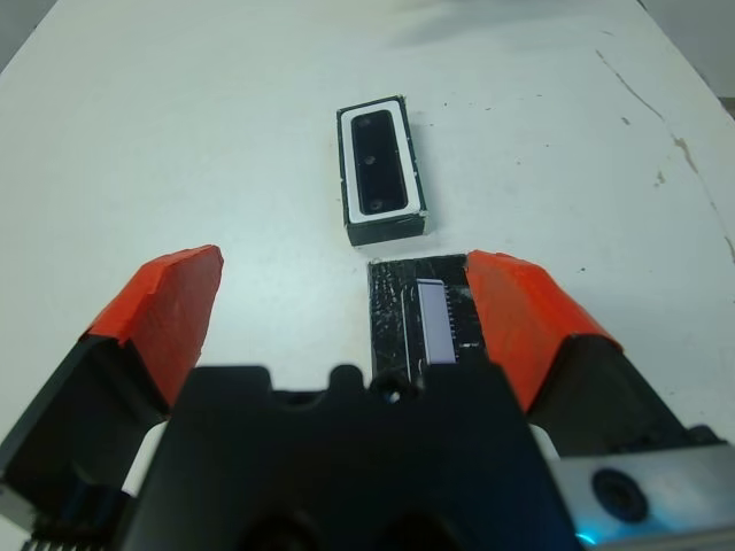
I need to know: is the box located at (347, 173) over 0.088 metres from the camera? Yes or no?
Yes.

Which is the more faraway one, the lid located at (418, 316) or the point at (365, 23)?
point at (365, 23)

Less than 0.26 metres from the camera: is that where the point at (513, 207) is? Yes or no?
Yes.

At what distance from the camera does the point at (696, 137) appear in m?
0.193

Does the point at (436, 394) or the point at (381, 300) sit farther from the camera?
point at (381, 300)

